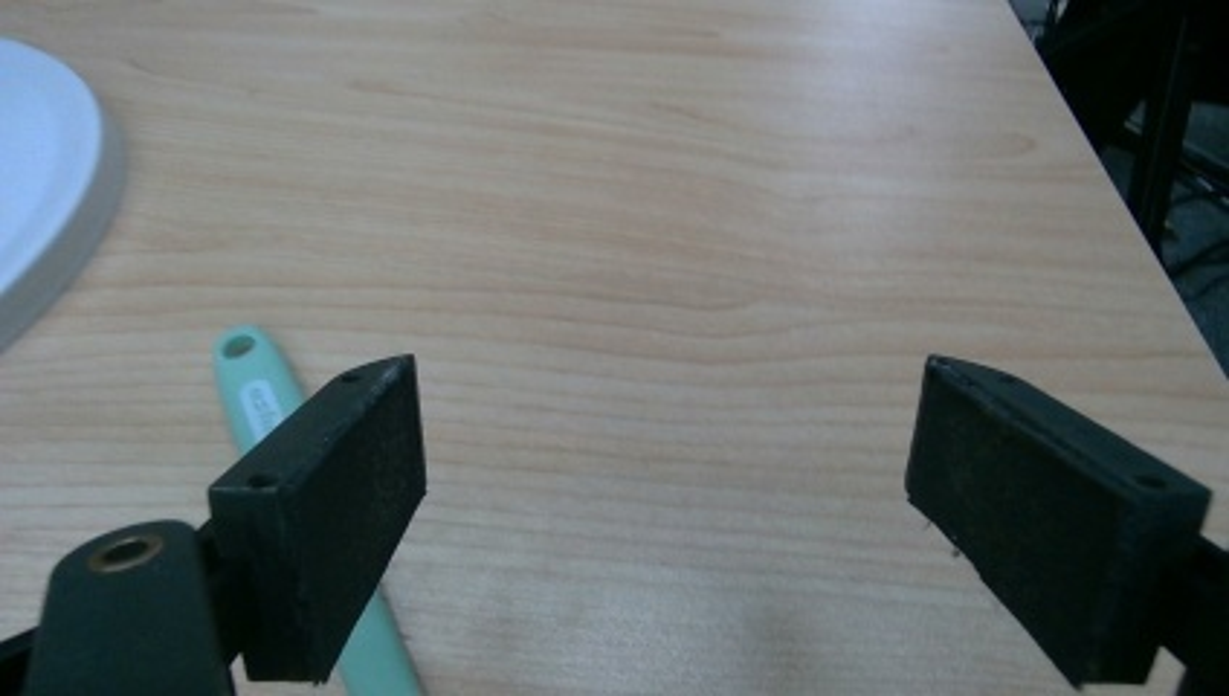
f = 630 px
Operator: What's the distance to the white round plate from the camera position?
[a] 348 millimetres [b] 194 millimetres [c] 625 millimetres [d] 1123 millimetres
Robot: b
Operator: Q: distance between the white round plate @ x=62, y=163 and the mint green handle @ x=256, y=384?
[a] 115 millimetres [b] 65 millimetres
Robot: a
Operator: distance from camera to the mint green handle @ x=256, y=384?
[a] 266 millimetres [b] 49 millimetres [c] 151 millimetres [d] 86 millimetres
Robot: c
